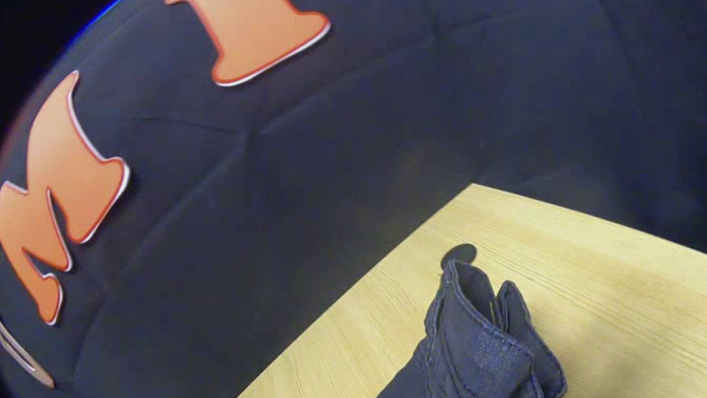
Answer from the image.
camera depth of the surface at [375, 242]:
0.555 m
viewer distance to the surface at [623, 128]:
0.458 m
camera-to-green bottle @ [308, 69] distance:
not visible
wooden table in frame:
true
